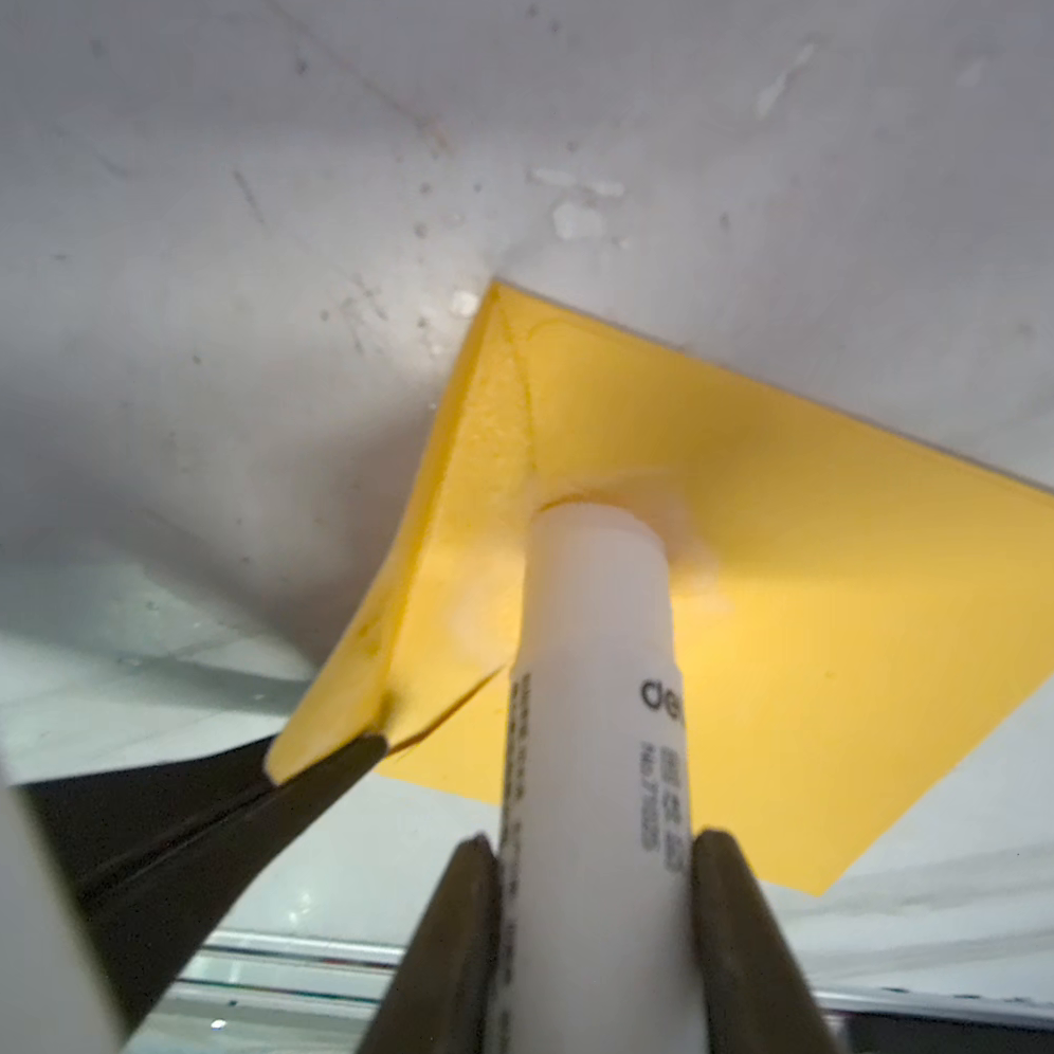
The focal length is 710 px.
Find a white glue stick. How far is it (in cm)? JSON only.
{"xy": [596, 1011], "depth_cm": 7.1}
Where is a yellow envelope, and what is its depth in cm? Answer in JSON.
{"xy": [892, 587], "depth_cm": 11.9}
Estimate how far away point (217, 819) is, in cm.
11.5
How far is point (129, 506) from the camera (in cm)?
12.2
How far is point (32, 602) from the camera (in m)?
0.138
